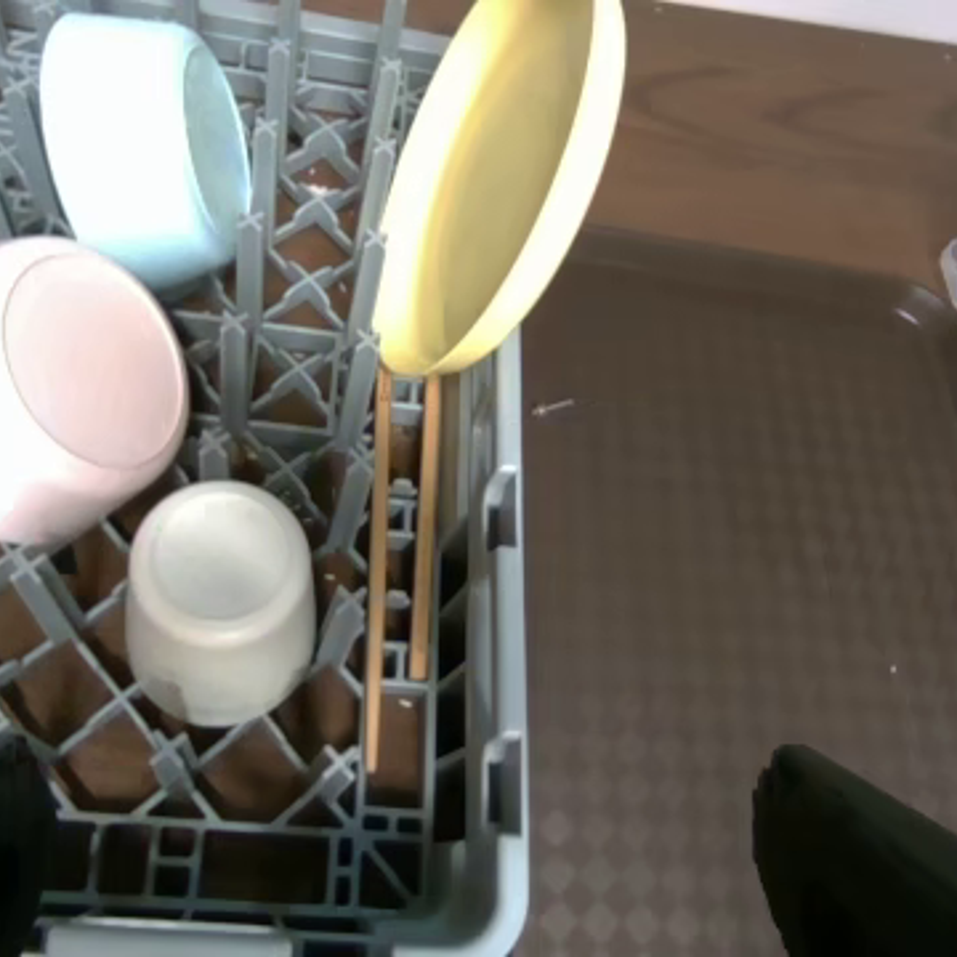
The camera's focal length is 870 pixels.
Prompt: Left/right offset of the chopstick at x=424, y=540 with respect to the end effector (m)?
Response: Right: 0.01 m

Prompt: What is the remaining forward travel for the fingers to reach the chopstick at x=424, y=540?
(1) 0.26 m
(2) 0.15 m
(3) 0.04 m
(4) 0.08 m
Response: 1

